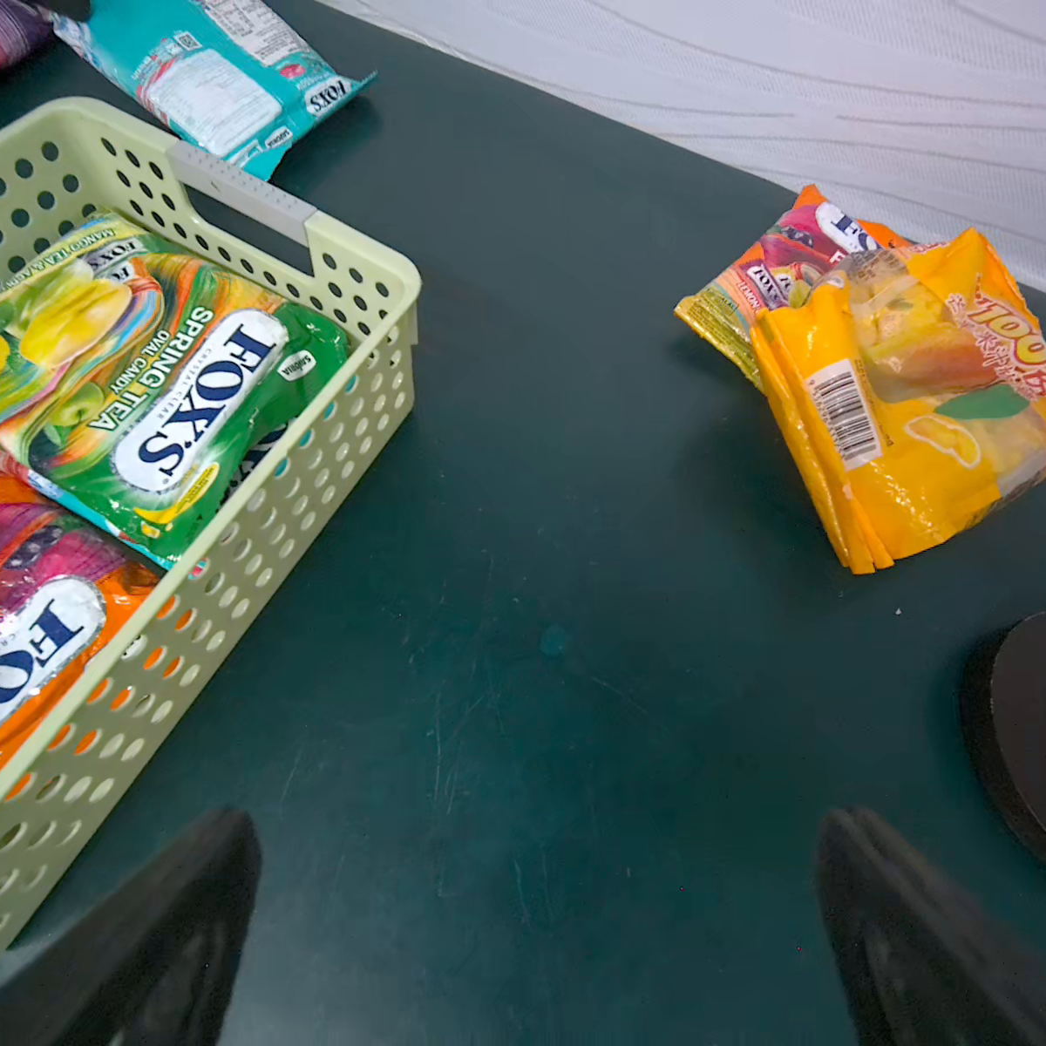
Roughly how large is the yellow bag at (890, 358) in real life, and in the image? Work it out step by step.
Actual span ≈ 13.9 cm
Edges: (837, 269), (984, 515)
Apparent span = √((984 - 837)² + (515 - 269)²) = 287 px
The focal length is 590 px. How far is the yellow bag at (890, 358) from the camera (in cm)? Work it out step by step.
Distance from the camera = focal length · actual span / apparent span = 590 · 13.9 / 287 = 28.6 cm
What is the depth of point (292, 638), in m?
0.273
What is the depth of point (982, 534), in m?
0.346
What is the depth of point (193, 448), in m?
0.261
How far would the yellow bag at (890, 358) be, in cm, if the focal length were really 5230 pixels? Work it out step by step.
Distance from the camera = focal length · actual span / apparent span = 5230 · 13.9 / 287 = 253.3 cm
